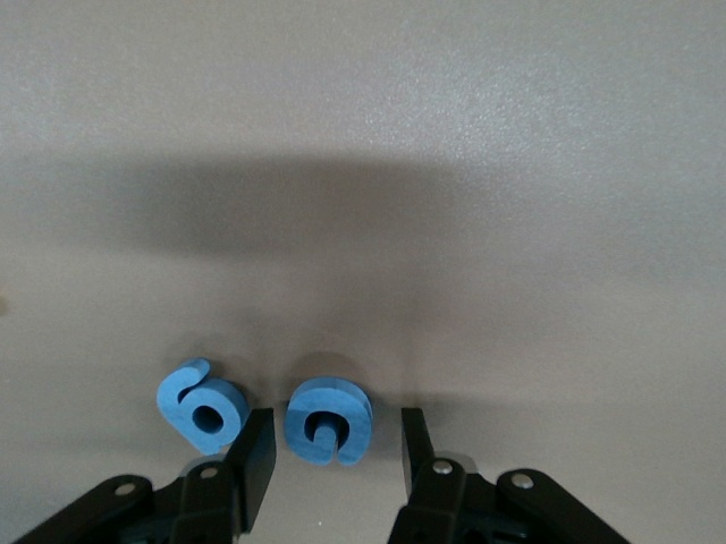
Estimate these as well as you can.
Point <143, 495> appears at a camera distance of 11 cm.
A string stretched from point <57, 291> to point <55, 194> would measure 3 cm.
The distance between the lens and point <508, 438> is 16 cm.
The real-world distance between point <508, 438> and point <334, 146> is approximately 12 cm.
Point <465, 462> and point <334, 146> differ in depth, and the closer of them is point <334, 146>.
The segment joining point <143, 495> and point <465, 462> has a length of 11 cm.
